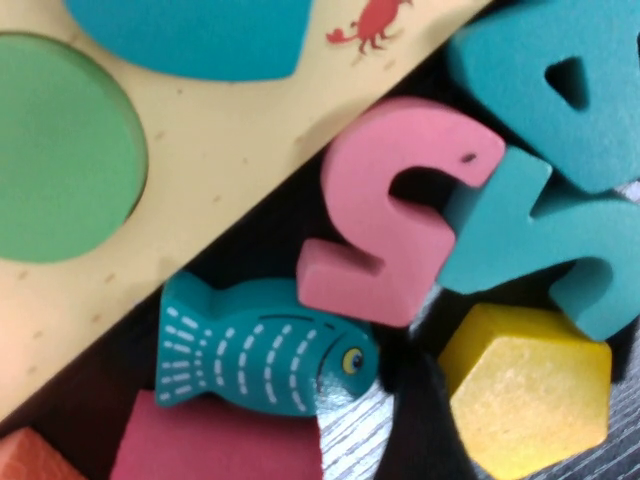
<question>Depth of the teal fish at <265, 354> from the viewer?</question>
<answer>about 10.6 cm</answer>
<question>Tell me the distance from the viewpoint to the teal number at <559, 149>.</question>
<answer>about 9.7 cm</answer>
<question>Where along the depth axis is the pink number at <395, 214>, counting from the camera?</question>
<answer>about 9.9 cm</answer>
